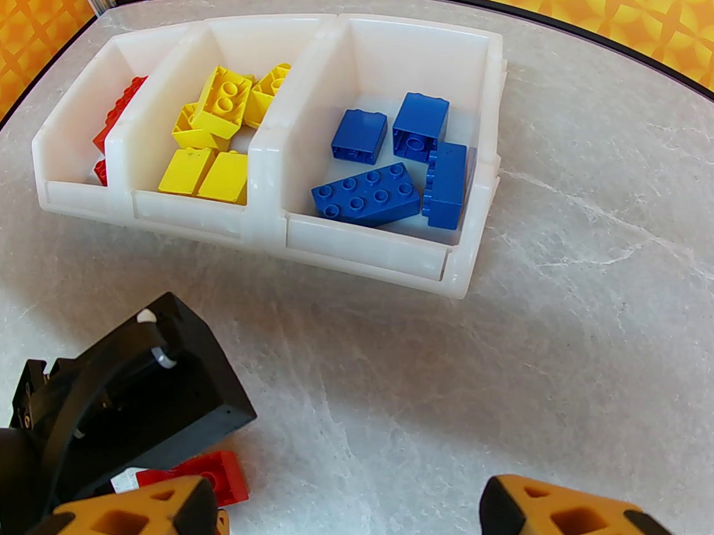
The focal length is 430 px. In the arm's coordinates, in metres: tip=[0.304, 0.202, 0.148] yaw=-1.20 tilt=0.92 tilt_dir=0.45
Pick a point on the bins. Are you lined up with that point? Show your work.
Bins: at (364, 253)
Spot straight below the gripper: (369, 474)
Gap right in the image ≈ 0.003 m
Gap up in the image ≈ 0.117 m
Image right, in the arm's axes = (cos(yaw), sin(yaw)) = (cos(-1.20), sin(-1.20)) = (0.362, -0.932)
Image up, in the arm's axes = (-sin(yaw), cos(yaw)) = (0.932, 0.362)
Move = gap right × image right + gap up × image up = 0.003 × (0.362, -0.932) + 0.117 × (0.932, 0.362) = (0.110, 0.040) m
Target = tip + move = (0.304, 0.202) + (0.110, 0.040) = (0.414, 0.242) m
Distance to move = √(0.110² + 0.040²) = 0.117 m
Lined up (within 0.02 m)? 0.117 ≥ 0.02, so no
